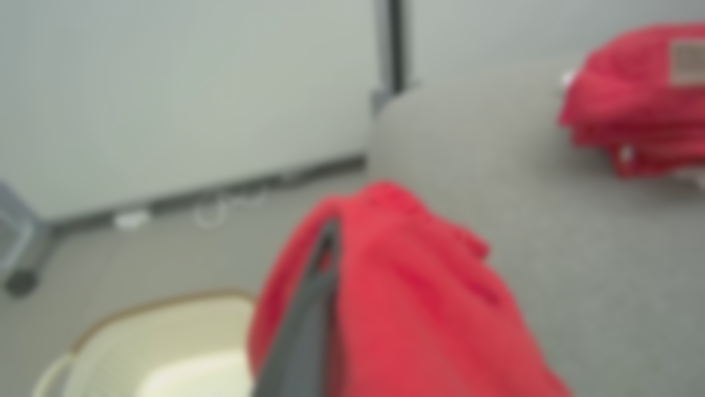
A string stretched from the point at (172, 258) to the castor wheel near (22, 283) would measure 373 mm.
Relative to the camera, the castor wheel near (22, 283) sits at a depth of 747 mm.
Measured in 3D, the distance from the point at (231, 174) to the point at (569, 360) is 823 mm.
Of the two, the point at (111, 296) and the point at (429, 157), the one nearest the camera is the point at (429, 157).
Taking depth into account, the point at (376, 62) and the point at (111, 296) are 793 mm apart.
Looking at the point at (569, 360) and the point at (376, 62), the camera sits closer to the point at (569, 360).
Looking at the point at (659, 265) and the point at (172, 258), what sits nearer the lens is the point at (659, 265).
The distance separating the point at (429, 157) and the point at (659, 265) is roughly 204 mm.
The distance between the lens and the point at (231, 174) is 858 mm.
